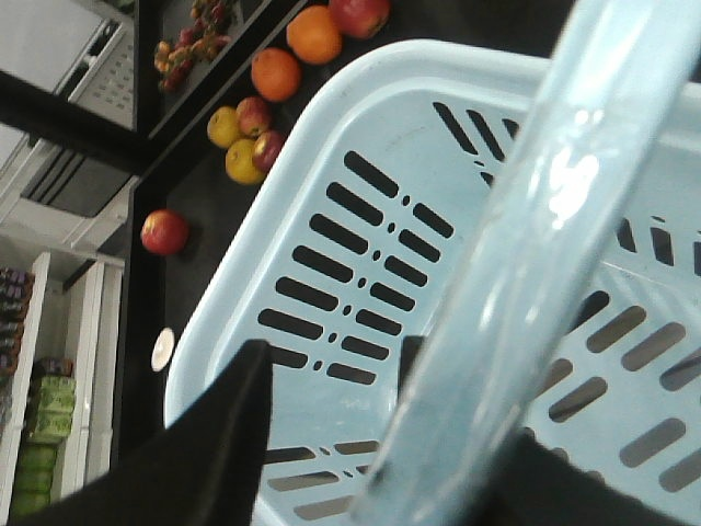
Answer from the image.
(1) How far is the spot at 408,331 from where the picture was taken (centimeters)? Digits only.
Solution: 32.5
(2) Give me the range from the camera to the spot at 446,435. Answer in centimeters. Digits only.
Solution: 7.3
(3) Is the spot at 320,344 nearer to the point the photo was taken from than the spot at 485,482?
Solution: no
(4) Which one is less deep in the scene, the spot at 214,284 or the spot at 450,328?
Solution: spot at 450,328
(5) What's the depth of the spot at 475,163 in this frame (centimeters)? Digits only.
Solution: 25.6
